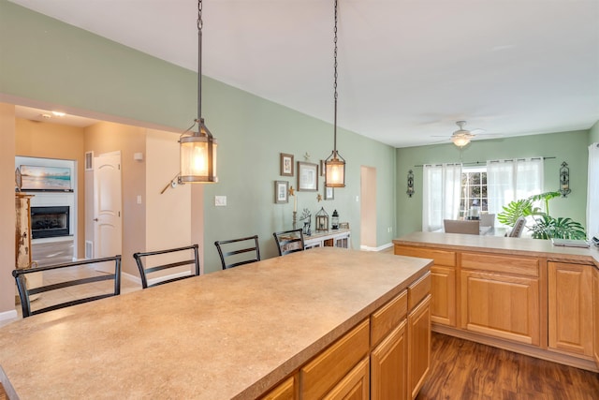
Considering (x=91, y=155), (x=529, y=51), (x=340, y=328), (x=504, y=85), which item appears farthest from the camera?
(x=91, y=155)

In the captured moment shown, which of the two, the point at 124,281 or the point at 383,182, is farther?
the point at 383,182

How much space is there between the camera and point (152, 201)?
14.1ft

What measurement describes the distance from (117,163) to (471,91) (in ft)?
16.3

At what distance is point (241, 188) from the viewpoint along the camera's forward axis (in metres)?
3.56

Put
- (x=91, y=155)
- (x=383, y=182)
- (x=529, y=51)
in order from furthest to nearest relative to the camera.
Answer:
(x=383, y=182) → (x=91, y=155) → (x=529, y=51)

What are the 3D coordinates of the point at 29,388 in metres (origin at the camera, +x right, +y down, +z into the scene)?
(-0.61, 0.42, 0.69)

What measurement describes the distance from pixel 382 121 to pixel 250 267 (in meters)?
3.97

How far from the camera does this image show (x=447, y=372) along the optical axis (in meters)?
2.31

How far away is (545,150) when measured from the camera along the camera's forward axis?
5.89m

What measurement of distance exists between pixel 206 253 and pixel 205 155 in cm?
205

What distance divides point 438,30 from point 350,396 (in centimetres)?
243

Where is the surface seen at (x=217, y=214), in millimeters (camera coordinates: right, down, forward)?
(-880, 151, 3301)

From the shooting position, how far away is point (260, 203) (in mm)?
3832

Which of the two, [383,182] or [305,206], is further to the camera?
[383,182]

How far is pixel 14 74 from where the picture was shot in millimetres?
1994

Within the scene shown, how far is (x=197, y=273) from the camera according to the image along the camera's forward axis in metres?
1.85

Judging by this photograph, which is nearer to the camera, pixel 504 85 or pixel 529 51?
pixel 529 51

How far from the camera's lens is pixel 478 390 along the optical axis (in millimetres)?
2094

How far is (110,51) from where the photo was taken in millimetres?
2439

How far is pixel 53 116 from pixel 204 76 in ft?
10.7

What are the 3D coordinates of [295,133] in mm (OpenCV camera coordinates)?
(-61, -957, 4422)

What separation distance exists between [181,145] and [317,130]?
371 centimetres
